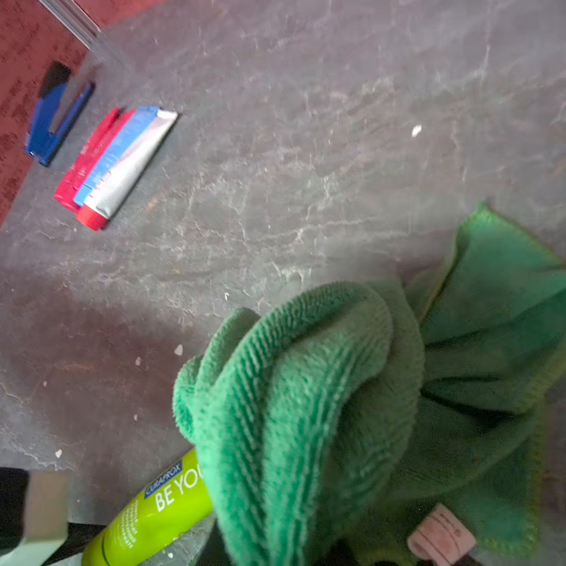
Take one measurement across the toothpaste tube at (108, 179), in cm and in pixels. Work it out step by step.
Physical size ≈ 16.9 cm
Edge pixels: (81, 223), (155, 107)
Size in pixels = √((155 - 81)² + (223 - 107)²) = 138 px
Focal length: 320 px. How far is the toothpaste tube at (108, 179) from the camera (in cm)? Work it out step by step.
Depth = focal length · physical size / size in pixels = 320 · 16.9 / 138 = 39.2 cm
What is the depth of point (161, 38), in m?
0.494
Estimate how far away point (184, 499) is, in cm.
19.4
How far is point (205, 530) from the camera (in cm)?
20.8
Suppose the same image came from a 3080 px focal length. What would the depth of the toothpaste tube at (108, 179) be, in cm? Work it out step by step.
Depth = focal length · physical size / size in pixels = 3080 · 16.9 / 138 = 377.2 cm
